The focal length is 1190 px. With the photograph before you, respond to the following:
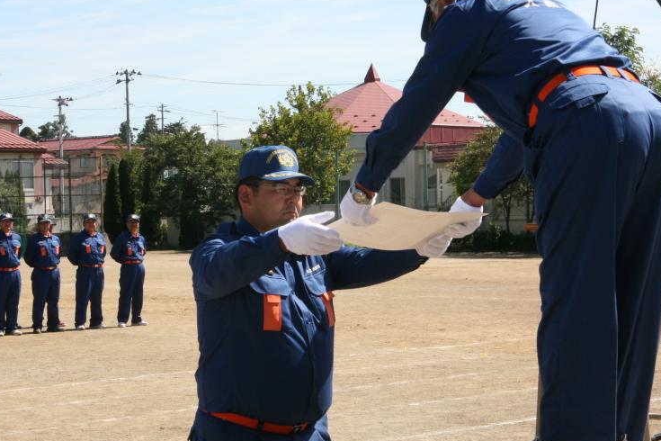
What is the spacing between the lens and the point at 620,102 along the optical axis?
359 centimetres

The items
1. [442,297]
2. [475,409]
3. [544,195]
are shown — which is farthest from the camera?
[442,297]

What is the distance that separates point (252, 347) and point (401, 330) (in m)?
15.0

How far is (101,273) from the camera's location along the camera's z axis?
22160 millimetres

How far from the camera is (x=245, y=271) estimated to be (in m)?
4.07

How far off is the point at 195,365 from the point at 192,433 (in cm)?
1131

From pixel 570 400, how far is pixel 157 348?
14773 millimetres

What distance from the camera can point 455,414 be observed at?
11.1 meters

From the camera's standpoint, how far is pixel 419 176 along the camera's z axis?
55.4 metres

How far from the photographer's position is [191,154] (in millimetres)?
61845

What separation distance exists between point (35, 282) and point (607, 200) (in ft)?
63.9

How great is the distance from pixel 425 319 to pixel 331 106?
43.3m

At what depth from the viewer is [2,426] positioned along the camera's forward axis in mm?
11432

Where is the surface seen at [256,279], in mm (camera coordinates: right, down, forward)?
(-259, 207, 4154)

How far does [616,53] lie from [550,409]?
1159mm

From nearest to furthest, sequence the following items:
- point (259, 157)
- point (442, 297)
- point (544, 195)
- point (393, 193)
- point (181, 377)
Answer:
point (544, 195) → point (259, 157) → point (181, 377) → point (442, 297) → point (393, 193)

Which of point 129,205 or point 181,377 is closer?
point 181,377

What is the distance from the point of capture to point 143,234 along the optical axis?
6177 centimetres

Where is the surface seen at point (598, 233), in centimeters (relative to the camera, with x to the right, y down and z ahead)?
(80, 4, 356)

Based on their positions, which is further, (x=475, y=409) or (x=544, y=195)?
(x=475, y=409)

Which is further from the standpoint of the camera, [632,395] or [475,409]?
[475,409]

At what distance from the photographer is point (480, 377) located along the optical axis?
539 inches

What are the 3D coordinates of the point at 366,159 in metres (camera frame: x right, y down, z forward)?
(0.11, -0.19, 3.75)
